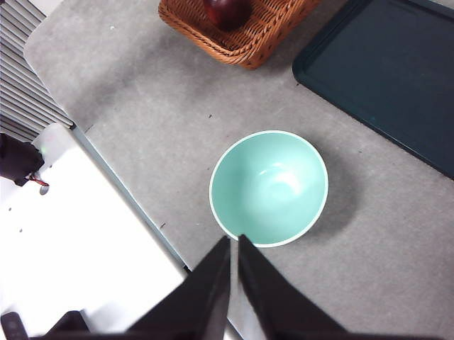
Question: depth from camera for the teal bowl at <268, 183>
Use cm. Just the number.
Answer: 37.1

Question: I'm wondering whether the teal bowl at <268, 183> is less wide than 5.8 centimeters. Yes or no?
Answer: No.

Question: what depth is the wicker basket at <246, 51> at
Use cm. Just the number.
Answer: 37.4

